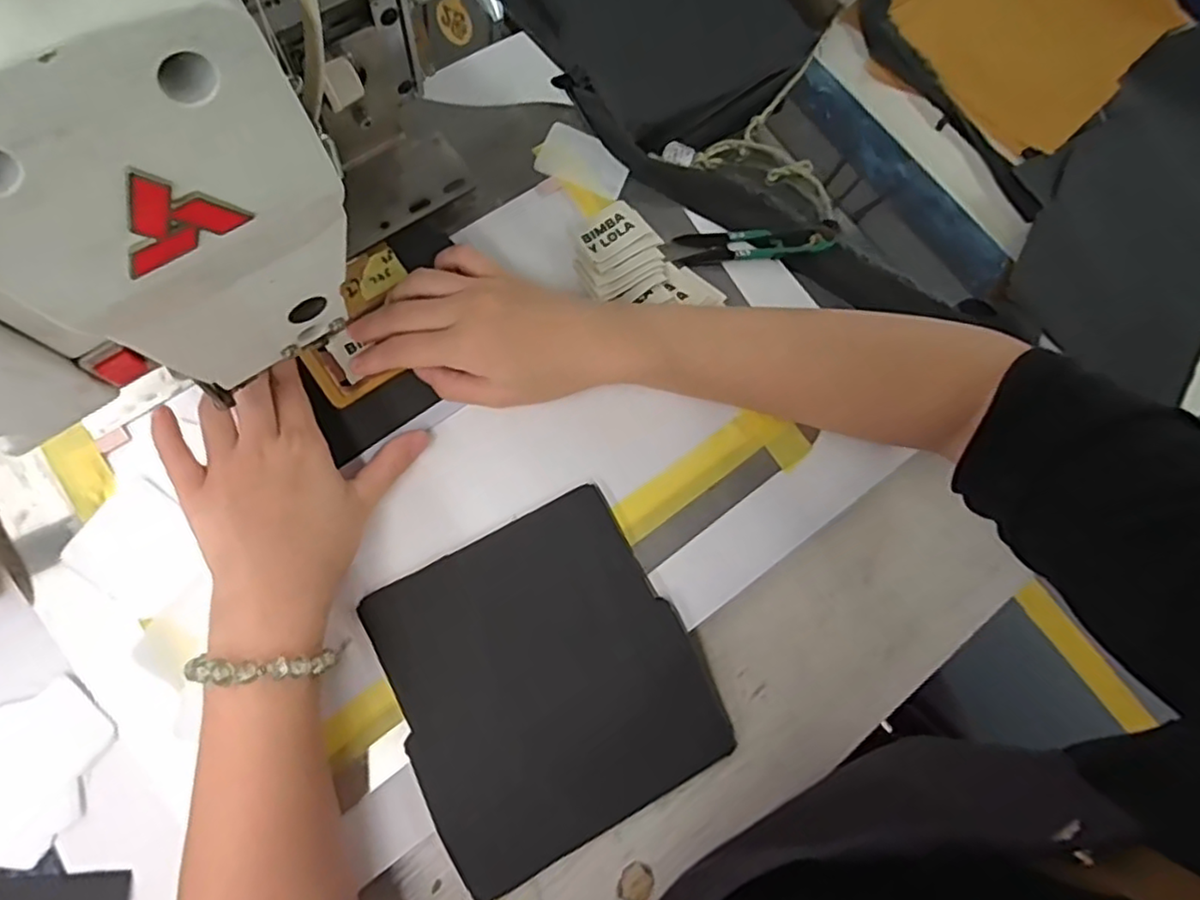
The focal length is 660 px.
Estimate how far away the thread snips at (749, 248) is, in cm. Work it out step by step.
Edges: (661, 251), (835, 240)
Real span ≈ 11.4 cm
Span in the image = √((835 − 661)² + (251 − 240)²) = 174 px
Distance from the camera = focal length × real span ÷ span in the image = 660 × 11.4 ÷ 174 = 43.2 cm
